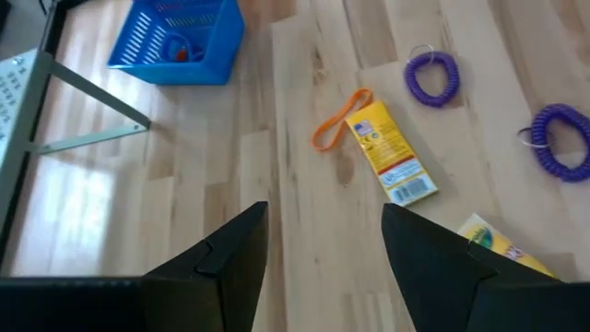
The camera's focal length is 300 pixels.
(1) With depth held fixed, what translation aligns the gripper with the yellow crayon packet at column 476, row 230? In inches, please. Roughly is fine.
Solution: right by 5 in; down by 2 in
(2) Is the blue basket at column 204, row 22 less than 6 in from the gripper's fingertips? (Y/N)
Solution: N
(3) hmm, the purple coil at column 435, row 56... left of my hand or right?
Solution: right
(4) Estimate how much forward motion is left before the fingertips draw level with the yellow crayon packet at column 476, row 230. In inches, please. Roughly is fine.
Solution: about 4 in
